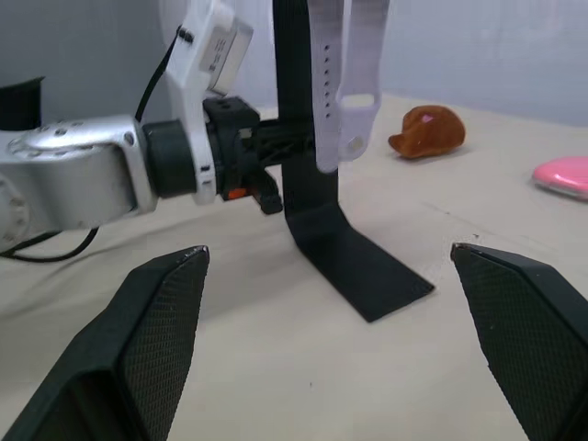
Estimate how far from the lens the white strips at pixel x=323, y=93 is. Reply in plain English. In camera coordinates, the white strips at pixel x=323, y=93 has a depth of 21.6 cm.
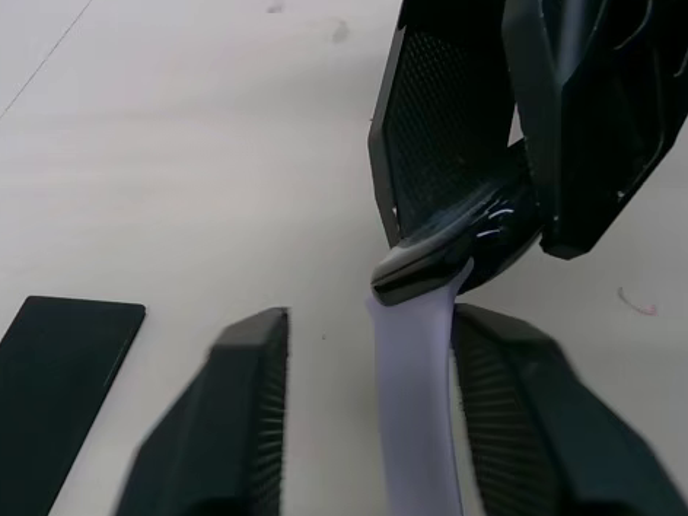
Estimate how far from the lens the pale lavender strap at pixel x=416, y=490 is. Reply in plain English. In camera coordinates, the pale lavender strap at pixel x=416, y=490 has a depth of 9.3 cm.
